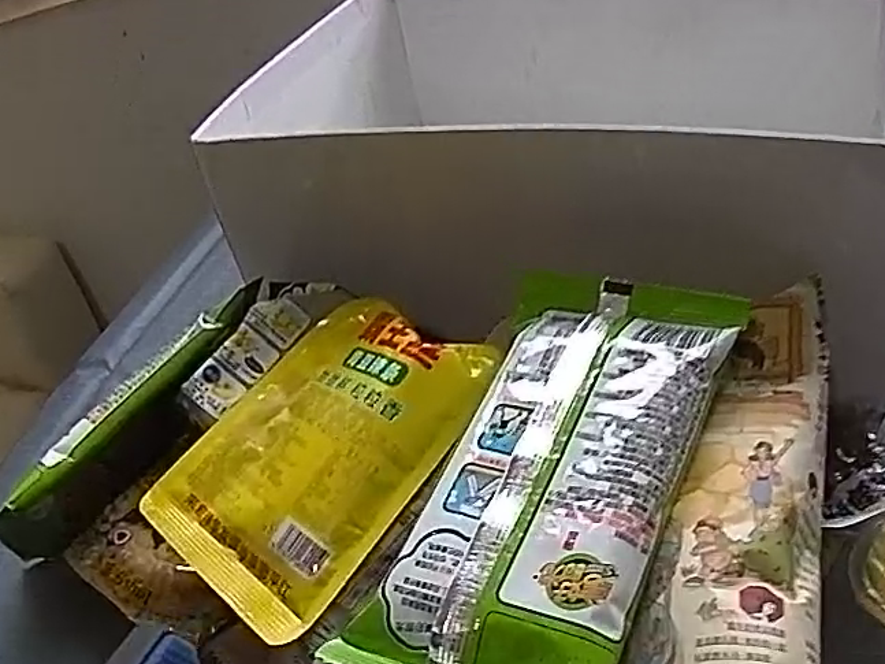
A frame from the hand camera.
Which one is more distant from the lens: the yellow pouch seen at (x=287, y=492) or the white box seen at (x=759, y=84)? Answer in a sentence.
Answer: Of the yellow pouch seen at (x=287, y=492) and the white box seen at (x=759, y=84), the camera is farther from the white box.
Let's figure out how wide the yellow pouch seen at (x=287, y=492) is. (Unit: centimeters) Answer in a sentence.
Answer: The estimated width of the yellow pouch seen at (x=287, y=492) is 11.0 centimeters.
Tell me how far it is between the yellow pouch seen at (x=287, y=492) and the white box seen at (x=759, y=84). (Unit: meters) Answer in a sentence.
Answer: distance from the yellow pouch seen at (x=287, y=492) to the white box seen at (x=759, y=84) is roughly 0.331 meters
